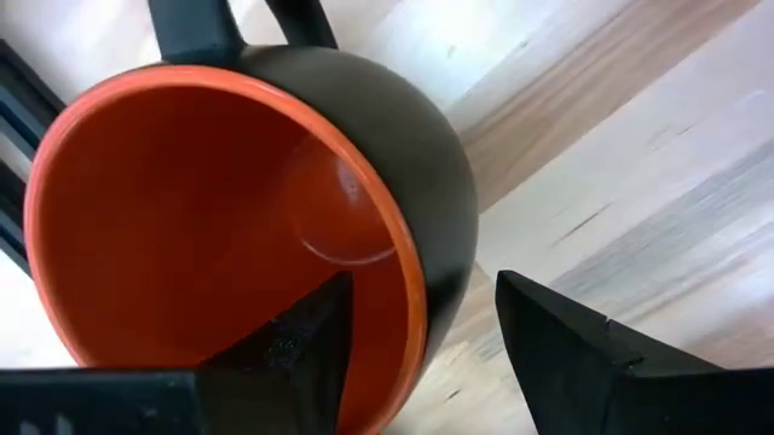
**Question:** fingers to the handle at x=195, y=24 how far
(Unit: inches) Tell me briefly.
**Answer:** 3.4 inches, roughly.

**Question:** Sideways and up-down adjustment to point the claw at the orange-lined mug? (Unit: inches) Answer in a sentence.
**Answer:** Slide 2.4 inches left and 1.0 inches up.

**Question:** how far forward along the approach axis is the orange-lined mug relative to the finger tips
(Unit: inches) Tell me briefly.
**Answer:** 1.8 inches in the pointing direction.

